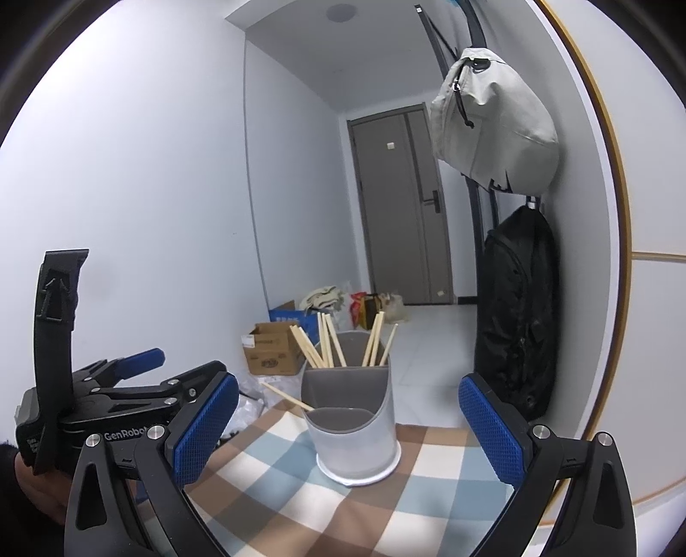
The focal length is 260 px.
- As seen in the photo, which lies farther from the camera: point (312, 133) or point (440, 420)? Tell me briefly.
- It would be point (312, 133).
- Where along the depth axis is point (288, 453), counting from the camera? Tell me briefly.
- 0.35 m from the camera.
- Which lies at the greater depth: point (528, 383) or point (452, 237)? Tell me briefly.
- Point (452, 237) sits farther back.
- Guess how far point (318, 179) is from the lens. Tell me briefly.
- Point (318, 179) sits about 2.05 m away.
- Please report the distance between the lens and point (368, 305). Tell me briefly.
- I'd estimate 2.06 m.
